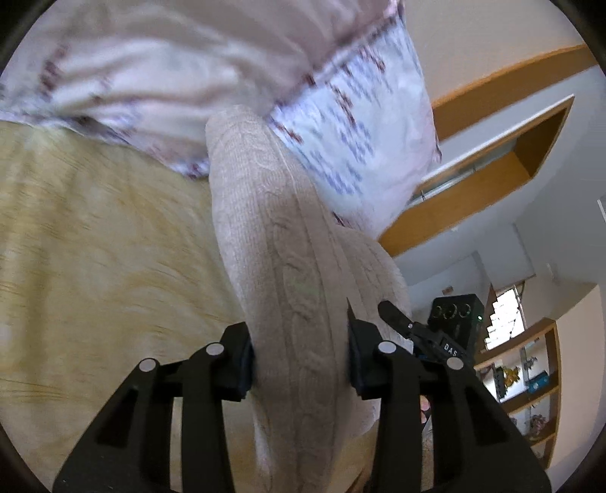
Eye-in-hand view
(1) What's the z-distance of the spot at pixel <125, 111> from the camera? Don't use digits.
Solution: twelve centimetres
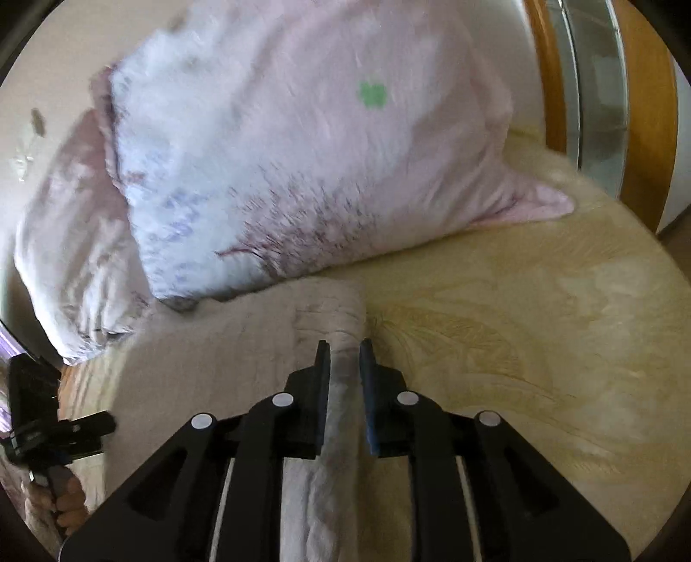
(2) What's the z-distance of the spot at pixel <462, 114> from the camera? Don't use digits.
Solution: seventeen centimetres
